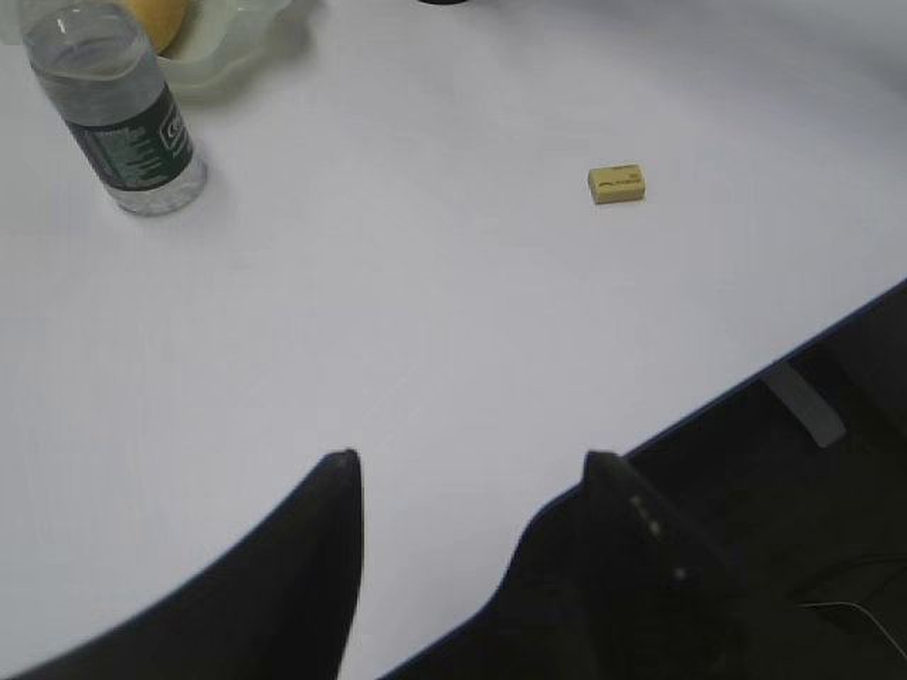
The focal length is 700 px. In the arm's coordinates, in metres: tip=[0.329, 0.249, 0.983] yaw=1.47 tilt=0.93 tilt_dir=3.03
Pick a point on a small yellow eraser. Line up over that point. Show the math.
Small yellow eraser: pixel (621, 183)
Spot straight below the gripper: (455, 665)
Gap right in the image ≈ 0.103 m
Gap up in the image ≈ 0.271 m
Image right, in the arm's axes = (cos(yaw), sin(yaw)) = (cos(1.47), sin(1.47)) = (0.101, 0.995)
Image up, in the arm's axes = (-sin(yaw), cos(yaw)) = (-0.995, 0.101)
Move = gap right × image right + gap up × image up = 0.103 × (0.101, 0.995) + 0.271 × (-0.995, 0.101) = (-0.259, 0.130) m
Target = tip + move = (0.329, 0.249) + (-0.259, 0.130) = (0.070, 0.379) m
Distance to move = √((-0.259)² + 0.130²) = 0.290 m
Lined up before moving (within 0.02 m)? 0.290 ≥ 0.02, so no
